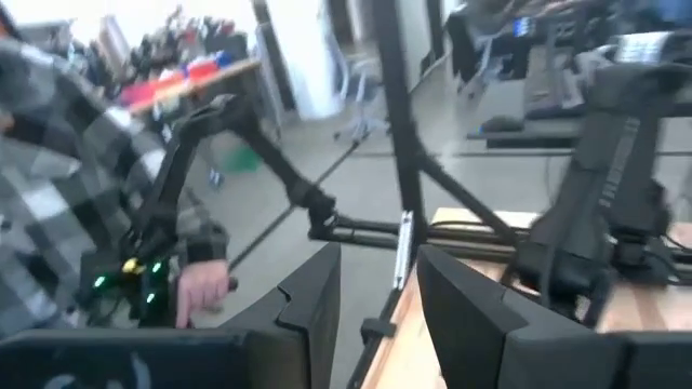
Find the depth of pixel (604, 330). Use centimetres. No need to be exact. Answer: 52 centimetres
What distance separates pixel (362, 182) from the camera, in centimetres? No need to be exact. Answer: 315 centimetres
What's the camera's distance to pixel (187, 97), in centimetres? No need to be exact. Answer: 368 centimetres
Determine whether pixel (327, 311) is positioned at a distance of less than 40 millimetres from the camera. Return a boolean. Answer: False
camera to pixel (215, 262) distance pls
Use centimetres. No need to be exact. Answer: 55 centimetres
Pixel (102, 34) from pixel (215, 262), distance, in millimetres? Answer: 4282 millimetres
